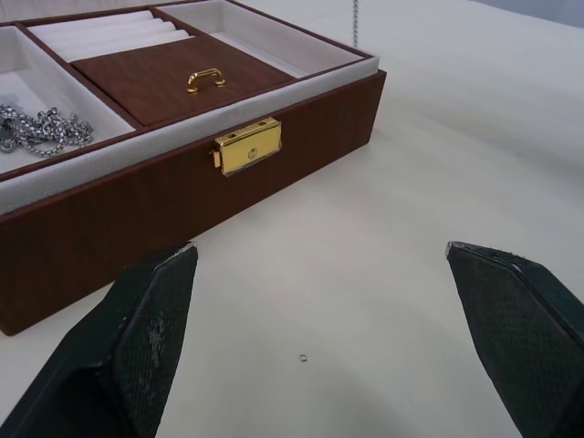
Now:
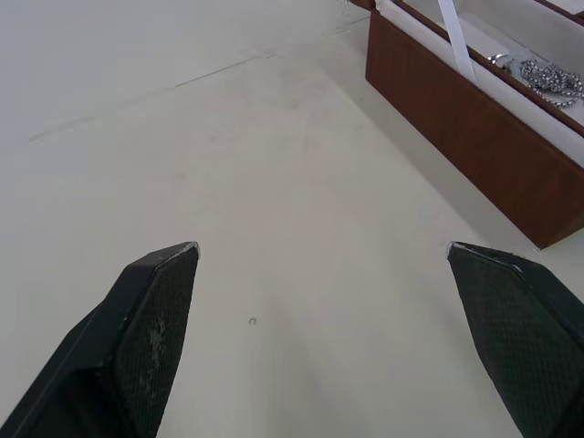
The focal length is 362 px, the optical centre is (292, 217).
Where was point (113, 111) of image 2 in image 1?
out of view
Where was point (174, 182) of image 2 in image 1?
out of view
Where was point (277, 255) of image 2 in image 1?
out of view
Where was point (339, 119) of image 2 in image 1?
out of view
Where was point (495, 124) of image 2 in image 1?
out of view
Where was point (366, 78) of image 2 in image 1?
out of view
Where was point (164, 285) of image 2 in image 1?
on the gripper
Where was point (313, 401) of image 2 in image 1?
out of view
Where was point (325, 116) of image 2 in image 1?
out of view
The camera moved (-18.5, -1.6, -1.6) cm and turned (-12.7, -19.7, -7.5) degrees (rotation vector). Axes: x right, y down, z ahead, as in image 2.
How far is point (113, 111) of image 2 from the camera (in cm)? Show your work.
In image 1: out of view, so can't triangulate
Estimated depth ≈ 27.5 cm
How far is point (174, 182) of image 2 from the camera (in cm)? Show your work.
In image 1: out of view, so can't triangulate
Estimated depth ≈ 22.9 cm
